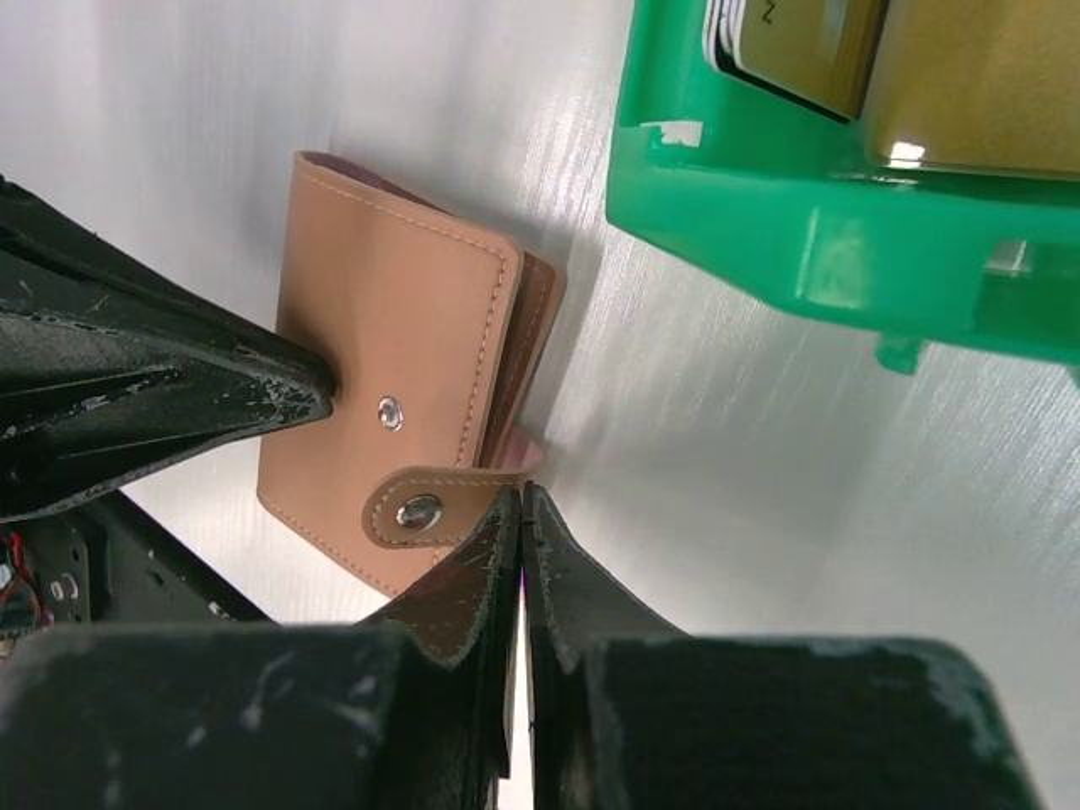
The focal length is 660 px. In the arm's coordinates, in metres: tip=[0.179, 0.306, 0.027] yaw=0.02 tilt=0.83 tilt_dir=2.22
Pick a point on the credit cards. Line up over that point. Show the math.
Credit cards: pixel (971, 85)
Going straight down, the gripper lands at: (561, 479)
Gap right in the picture: about 0.075 m
Gap up in the picture: about 0.078 m
Picture right, in the arm's axes = (cos(yaw), sin(yaw)) = (cos(0.02), sin(0.02)) = (1.000, 0.020)
Picture up, in the arm's axes = (-sin(yaw), cos(yaw)) = (-0.020, 1.000)
Move = gap right * picture right + gap up * picture up = 0.075 * (1.000, 0.020) + 0.078 * (-0.020, 1.000) = (0.073, 0.080) m
New position = tip + move = (0.179, 0.306) + (0.073, 0.080) = (0.252, 0.386) m
Distance to move = sqrt(0.073^2 + 0.080^2) = 0.108 m
Lined up before the move (within 0.02 m)? 0.108 >= 0.02, so no
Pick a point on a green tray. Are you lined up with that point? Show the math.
Green tray: pixel (810, 220)
Going straight down, the gripper lands at: (561, 479)
Gap right in the picture: about 0.066 m
Gap up in the picture: about 0.057 m
Picture right, in the arm's axes = (cos(yaw), sin(yaw)) = (cos(0.02), sin(0.02)) = (1.000, 0.020)
Picture up, in the arm's axes = (-sin(yaw), cos(yaw)) = (-0.020, 1.000)
Move = gap right * picture right + gap up * picture up = 0.066 * (1.000, 0.020) + 0.057 * (-0.020, 1.000) = (0.065, 0.058) m
New position = tip + move = (0.179, 0.306) + (0.065, 0.058) = (0.244, 0.364) m
Distance to move = sqrt(0.065^2 + 0.058^2) = 0.087 m
Lined up (within 0.02 m)? 0.087 >= 0.02, so no
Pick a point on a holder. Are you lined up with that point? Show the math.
Holder: pixel (407, 321)
Going straight down, the gripper lands at: (561, 479)
Gap right in the picture: about -0.032 m
Gap up in the picture: about 0.038 m
Picture right, in the arm's axes = (cos(yaw), sin(yaw)) = (cos(0.02), sin(0.02)) = (1.000, 0.020)
Picture up, in the arm's axes = (-sin(yaw), cos(yaw)) = (-0.020, 1.000)
Move = gap right * picture right + gap up * picture up = -0.032 * (1.000, 0.020) + 0.038 * (-0.020, 1.000) = (-0.033, 0.037) m
New position = tip + move = (0.179, 0.306) + (-0.033, 0.037) = (0.146, 0.343) m
Distance to move = sqrt((-0.033)^2 + 0.037^2) = 0.050 m
Lined up (within 0.02 m)? 0.050 >= 0.02, so no
